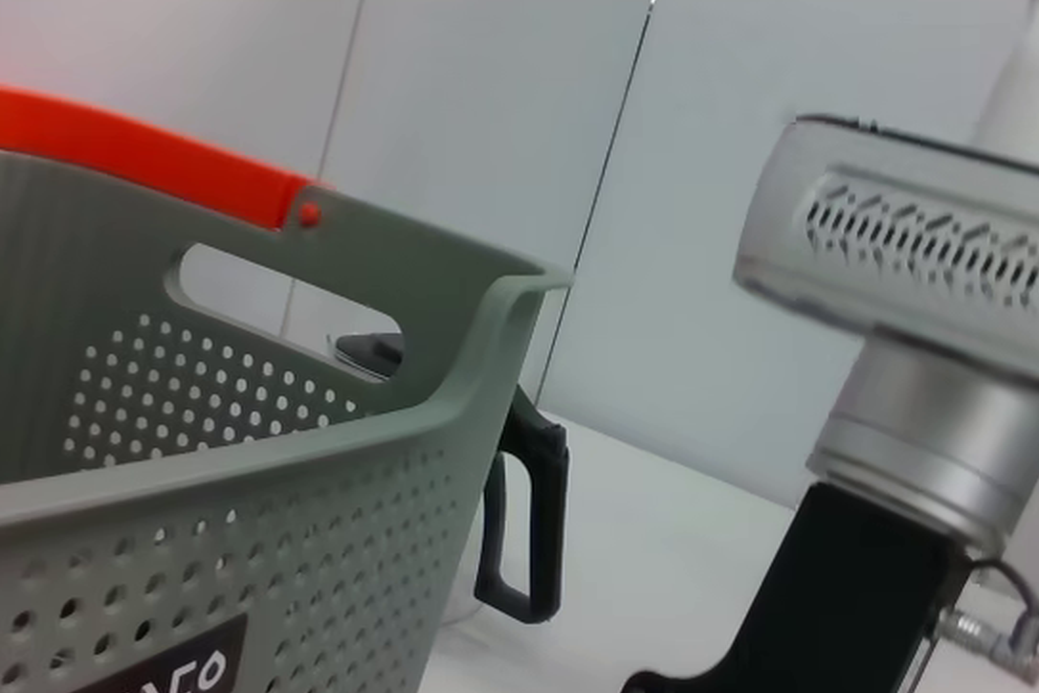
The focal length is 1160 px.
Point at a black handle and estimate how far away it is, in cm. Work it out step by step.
Pixel: (532, 439)
Edge pixels: (515, 618), (535, 408)
Size in the image = √((535 - 515)² + (618 - 408)²) = 211 px
Actual size ≈ 9.6 cm
Distance from the camera = focal length × actual size / size in the image = 1160 × 9.6 / 211 = 52.8 cm
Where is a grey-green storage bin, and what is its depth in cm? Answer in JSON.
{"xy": [203, 529], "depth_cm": 24.0}
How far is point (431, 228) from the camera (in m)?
0.41
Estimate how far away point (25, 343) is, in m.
0.47
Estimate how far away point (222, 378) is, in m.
0.46
